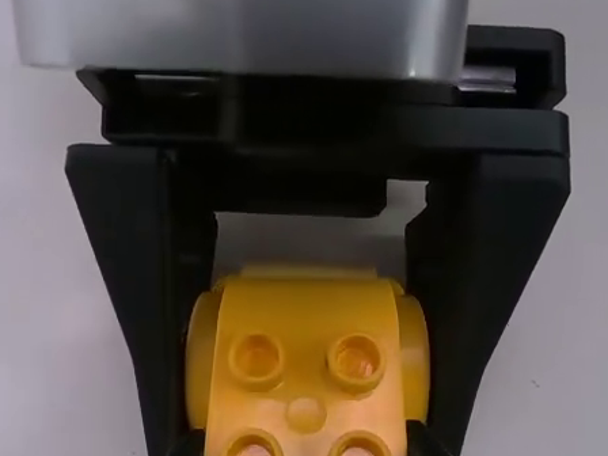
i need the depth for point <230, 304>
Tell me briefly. Point <230, 304> appears at a camera distance of 99 mm.
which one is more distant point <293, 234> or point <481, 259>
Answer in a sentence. When point <293, 234> and point <481, 259> are compared by camera distance, the farther is point <293, 234>.
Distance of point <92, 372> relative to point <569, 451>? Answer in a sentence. The segment joining point <569, 451> and point <92, 372> has a length of 133 mm.
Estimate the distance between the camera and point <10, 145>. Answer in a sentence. From where the picture was taken, point <10, 145> is about 199 mm away.
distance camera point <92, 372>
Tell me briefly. The photo places point <92, 372> at a depth of 148 mm.
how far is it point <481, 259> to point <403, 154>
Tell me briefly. Between point <481, 259> and point <403, 154>, the distance is 26 mm.
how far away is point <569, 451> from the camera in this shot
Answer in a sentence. In this image, the depth of point <569, 451> is roughly 137 mm.
